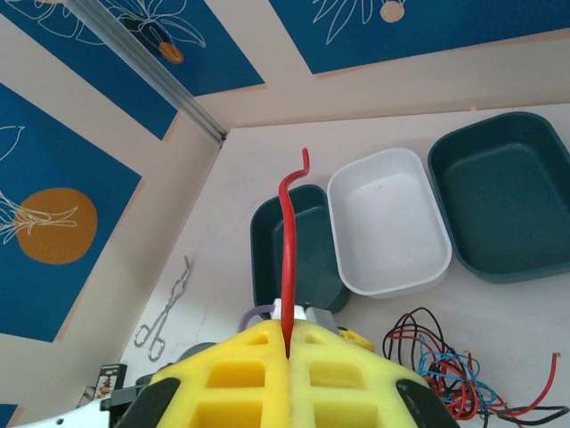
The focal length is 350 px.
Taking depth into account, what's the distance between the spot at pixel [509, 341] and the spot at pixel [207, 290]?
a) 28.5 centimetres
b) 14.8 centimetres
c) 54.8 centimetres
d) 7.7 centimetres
c) 54.8 centimetres

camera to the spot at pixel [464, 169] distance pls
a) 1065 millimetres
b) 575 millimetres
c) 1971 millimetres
b) 575 millimetres

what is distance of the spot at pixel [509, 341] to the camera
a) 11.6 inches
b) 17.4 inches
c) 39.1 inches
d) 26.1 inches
b) 17.4 inches

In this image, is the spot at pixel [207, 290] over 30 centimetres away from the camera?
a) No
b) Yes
b) Yes

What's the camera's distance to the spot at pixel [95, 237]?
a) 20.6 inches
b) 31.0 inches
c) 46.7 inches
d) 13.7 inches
b) 31.0 inches

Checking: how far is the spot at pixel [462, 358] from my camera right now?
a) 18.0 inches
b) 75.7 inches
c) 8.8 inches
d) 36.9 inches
a) 18.0 inches

